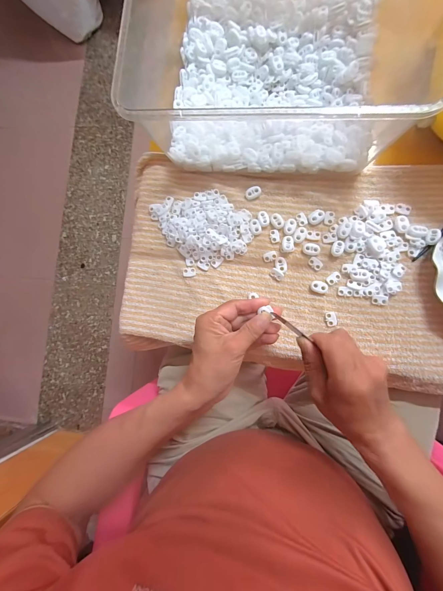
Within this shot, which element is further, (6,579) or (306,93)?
(306,93)

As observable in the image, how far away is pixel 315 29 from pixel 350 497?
589mm

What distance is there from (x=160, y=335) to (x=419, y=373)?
1.107 feet

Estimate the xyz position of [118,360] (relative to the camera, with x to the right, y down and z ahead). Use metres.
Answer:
(-0.357, 0.224, 0.903)

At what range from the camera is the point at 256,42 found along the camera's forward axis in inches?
14.19

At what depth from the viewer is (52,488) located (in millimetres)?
285

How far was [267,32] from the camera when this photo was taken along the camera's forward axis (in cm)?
35.4

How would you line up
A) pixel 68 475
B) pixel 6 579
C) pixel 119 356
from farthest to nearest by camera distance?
pixel 119 356
pixel 68 475
pixel 6 579

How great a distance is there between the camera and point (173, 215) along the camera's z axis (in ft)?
1.247

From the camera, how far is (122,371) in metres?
0.898

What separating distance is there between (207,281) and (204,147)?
0.581ft

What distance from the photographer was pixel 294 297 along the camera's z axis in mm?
352

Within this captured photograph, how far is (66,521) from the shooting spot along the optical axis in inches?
10.83

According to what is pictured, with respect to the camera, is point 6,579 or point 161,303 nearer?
point 6,579

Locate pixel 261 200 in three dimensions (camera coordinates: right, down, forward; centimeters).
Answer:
(5.6, -13.4, 36.9)

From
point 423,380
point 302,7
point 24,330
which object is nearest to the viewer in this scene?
point 423,380

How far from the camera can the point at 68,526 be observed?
0.276 meters

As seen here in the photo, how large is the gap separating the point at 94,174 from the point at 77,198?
111 millimetres

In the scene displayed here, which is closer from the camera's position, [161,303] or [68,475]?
[68,475]

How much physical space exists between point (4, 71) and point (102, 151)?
993mm

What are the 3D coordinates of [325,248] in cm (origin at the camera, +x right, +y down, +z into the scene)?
(13.9, -6.3, 34.8)

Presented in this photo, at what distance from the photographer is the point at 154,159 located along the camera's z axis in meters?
0.385

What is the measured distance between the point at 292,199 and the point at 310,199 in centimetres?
2.3
